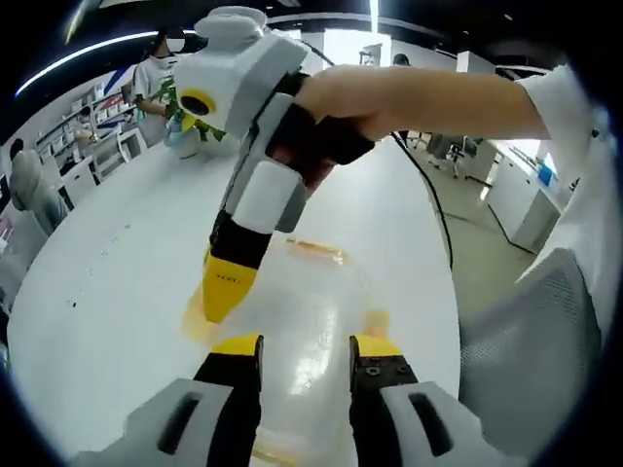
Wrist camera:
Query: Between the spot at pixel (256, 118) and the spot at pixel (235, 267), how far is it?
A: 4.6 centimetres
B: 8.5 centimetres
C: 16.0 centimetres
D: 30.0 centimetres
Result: B
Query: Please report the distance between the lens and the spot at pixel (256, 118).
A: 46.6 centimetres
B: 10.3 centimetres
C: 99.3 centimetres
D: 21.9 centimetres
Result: B
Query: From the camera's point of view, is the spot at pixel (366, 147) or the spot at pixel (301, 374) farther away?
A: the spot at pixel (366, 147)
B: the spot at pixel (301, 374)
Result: B
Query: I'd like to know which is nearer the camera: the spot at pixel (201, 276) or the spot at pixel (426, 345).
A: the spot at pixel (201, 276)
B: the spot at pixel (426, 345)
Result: B
